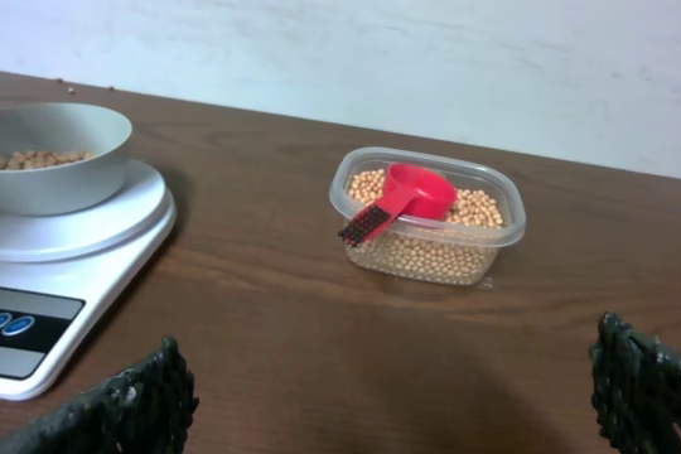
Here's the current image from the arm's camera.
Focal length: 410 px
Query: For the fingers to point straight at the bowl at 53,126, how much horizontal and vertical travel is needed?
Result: left: 284 mm / up: 3 mm
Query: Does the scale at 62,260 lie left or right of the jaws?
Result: left
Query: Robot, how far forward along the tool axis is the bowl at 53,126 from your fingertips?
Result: 280 mm
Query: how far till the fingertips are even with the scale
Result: 178 mm
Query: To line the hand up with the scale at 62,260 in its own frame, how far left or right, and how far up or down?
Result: left: 227 mm / down: 71 mm
